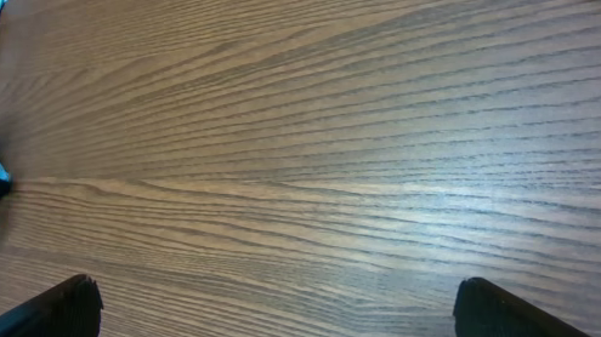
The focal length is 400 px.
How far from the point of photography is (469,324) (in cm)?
9.3

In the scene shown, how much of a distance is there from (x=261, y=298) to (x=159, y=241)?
104 mm

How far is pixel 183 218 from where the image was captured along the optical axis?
315 millimetres

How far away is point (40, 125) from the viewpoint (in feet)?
1.361

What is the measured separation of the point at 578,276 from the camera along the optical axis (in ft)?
0.692

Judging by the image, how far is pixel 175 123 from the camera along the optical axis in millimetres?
337

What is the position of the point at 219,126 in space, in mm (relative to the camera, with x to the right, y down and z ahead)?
(-67, -34, 318)

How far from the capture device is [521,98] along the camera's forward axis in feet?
0.773

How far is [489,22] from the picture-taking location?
0.250 metres

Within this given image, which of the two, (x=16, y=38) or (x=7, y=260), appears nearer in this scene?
(x=7, y=260)

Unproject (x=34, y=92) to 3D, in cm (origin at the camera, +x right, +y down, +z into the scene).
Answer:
(-30.8, -8.8, 43.1)

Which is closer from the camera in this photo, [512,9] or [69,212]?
[512,9]

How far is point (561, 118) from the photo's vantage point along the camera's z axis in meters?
0.226

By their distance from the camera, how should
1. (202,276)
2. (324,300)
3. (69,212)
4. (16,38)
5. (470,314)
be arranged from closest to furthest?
(470,314), (324,300), (202,276), (69,212), (16,38)

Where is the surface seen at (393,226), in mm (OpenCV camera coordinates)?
(58, 36, 251)

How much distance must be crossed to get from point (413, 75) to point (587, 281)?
14.8cm

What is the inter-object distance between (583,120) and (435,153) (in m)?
0.078

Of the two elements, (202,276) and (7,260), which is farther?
(7,260)

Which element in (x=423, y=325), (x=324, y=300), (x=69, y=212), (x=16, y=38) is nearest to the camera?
(x=423, y=325)

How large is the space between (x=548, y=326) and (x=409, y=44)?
0.229m

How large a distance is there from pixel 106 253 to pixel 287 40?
0.242m

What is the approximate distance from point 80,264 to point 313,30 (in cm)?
29.3

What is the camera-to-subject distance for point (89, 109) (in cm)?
38.7
